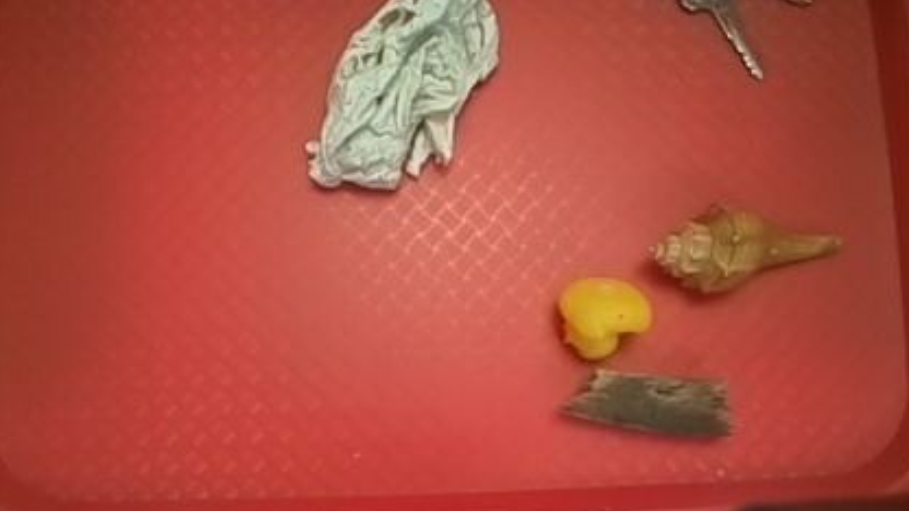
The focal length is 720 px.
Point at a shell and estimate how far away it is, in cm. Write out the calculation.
Location: (739, 250)
Edge pixels: (731, 208), (754, 274)
Apparent size = √((754 − 731)² + (274 − 208)²) = 70 px
Real size ≈ 2.6 cm
Depth = focal length × real size ÷ apparent size = 720 × 2.6 ÷ 70 = 26.7 cm
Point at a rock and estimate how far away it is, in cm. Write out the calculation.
Location: (652, 402)
Edge pixels: (572, 396), (731, 413)
Apparent size = √((731 − 572)² + (413 − 396)²) = 160 px
Real size ≈ 6.2 cm
Depth = focal length × real size ÷ apparent size = 720 × 6.2 ÷ 160 = 27.9 cm
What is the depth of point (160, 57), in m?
0.292
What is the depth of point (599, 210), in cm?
29.2
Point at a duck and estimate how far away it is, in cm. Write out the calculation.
Location: (604, 317)
Edge pixels: (561, 339), (638, 288)
Apparent size = √((638 − 561)² + (339 − 288)²) = 92 px
Real size ≈ 3.4 cm
Depth = focal length × real size ÷ apparent size = 720 × 3.4 ÷ 92 = 26.6 cm
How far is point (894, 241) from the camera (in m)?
0.294
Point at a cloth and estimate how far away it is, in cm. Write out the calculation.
Location: (407, 77)
Edge pixels: (343, 51), (460, 109)
Apparent size = √((460 − 343)² + (109 − 51)²) = 131 px
Real size ≈ 4.8 cm
Depth = focal length × real size ÷ apparent size = 720 × 4.8 ÷ 131 = 26.4 cm
